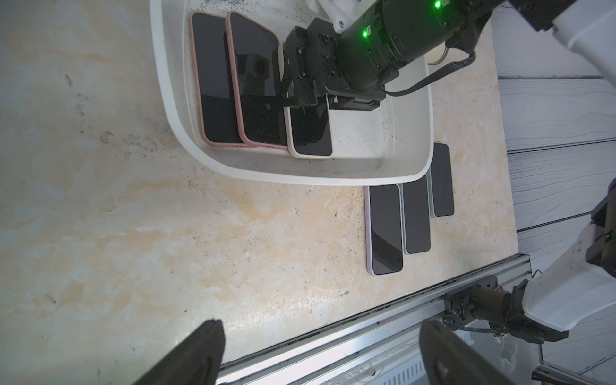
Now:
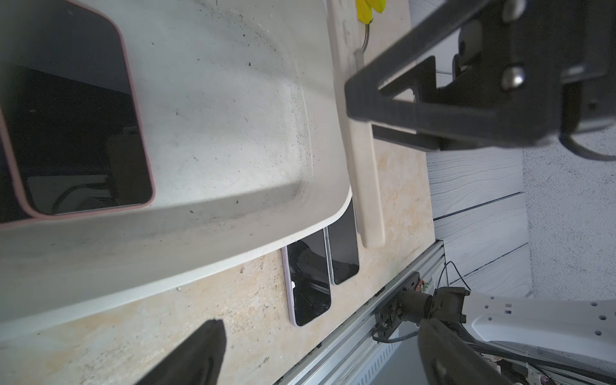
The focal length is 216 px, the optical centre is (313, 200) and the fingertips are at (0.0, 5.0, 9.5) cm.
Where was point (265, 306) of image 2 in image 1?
[349, 249]
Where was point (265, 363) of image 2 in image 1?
[346, 295]
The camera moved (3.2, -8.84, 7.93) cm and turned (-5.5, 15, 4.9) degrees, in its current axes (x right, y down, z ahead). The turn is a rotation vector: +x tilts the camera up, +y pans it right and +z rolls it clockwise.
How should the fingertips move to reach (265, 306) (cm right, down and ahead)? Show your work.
Match in image 1: (349, 249)
Lens distortion: small
Without the rotation = (349, 249) rotated by (5.5, -15, -4.9) degrees = (295, 226)
Disparity in y = 226 - 306 = -80 px
Pixels from centre = 226 - 200 = 26 px
Depth = (focal length · move down - pixels from centre · move ahead) / disparity = (216 · (-8.84) - 26 · 7.93) / (-80) = (-1909.44 - 206.18) / (-80) = -2115.62 / (-80) = 26.4 cm
Right of the camera ≈ -5.8 cm
Down from the camera ≈ 12.3 cm
Offset = (right, down, depth) - fingertips = (-5.8, 12.3, 26.4) - (0.0, 5.0, 9.5) = (-5.8, 7.3, 16.9) cm
If I closed now, would that point be between the fingertips? no
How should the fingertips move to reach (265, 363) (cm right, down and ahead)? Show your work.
Match in image 1: (346, 295)
Lens distortion: small
Without the rotation = (346, 295) rotated by (5.5, -15, -4.9) degrees = (296, 270)
Disparity in y = 270 - 363 = -93 px
Pixels from centre = 270 - 200 = 70 px
Depth = (focal length · move down - pixels from centre · move ahead) / disparity = (216 · (-8.84) - 70 · 7.93) / (-93) = (-1909.44 - 555.1) / (-93) = -2464.54 / (-93) = 26.5 cm
Right of the camera ≈ -5.9 cm
Down from the camera ≈ 18.7 cm
Offset = (right, down, depth) - fingertips = (-5.9, 18.7, 26.5) - (0.0, 5.0, 9.5) = (-5.9, 13.7, 17.0) cm
If I closed now, would that point be between the fingertips? no
